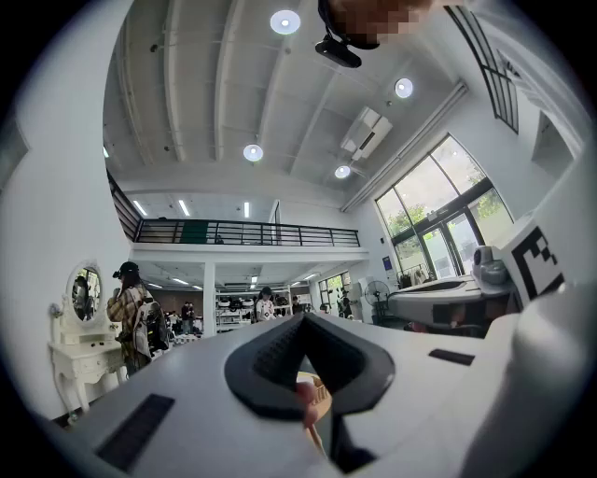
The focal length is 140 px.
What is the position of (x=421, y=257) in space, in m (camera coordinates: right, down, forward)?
(3.685, 0.531, 3.494)

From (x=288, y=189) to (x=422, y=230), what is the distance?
4919mm

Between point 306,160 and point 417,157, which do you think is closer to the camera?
point 417,157

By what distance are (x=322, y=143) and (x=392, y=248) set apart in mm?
4453

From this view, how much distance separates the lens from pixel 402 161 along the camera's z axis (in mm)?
3711

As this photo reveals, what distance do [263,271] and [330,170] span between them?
4.848 m

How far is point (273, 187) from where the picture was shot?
5208 millimetres

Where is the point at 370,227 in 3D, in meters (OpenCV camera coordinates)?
(2.780, -0.490, 5.175)

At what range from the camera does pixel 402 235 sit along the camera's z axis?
4.130 metres

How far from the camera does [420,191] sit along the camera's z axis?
3.579 meters

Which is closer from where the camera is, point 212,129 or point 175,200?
point 212,129

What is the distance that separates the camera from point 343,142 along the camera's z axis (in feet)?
12.200

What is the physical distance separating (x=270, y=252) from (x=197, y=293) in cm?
567.4

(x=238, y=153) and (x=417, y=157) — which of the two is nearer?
(x=417, y=157)

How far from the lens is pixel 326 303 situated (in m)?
7.229

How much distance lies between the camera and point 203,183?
4260 millimetres

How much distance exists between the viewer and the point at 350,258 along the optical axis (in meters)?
4.891

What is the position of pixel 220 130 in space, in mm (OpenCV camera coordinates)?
(-2622, -3629, 3594)

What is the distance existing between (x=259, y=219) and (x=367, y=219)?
527.1 centimetres

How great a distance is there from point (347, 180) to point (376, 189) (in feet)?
4.836

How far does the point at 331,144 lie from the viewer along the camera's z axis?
4.444 meters
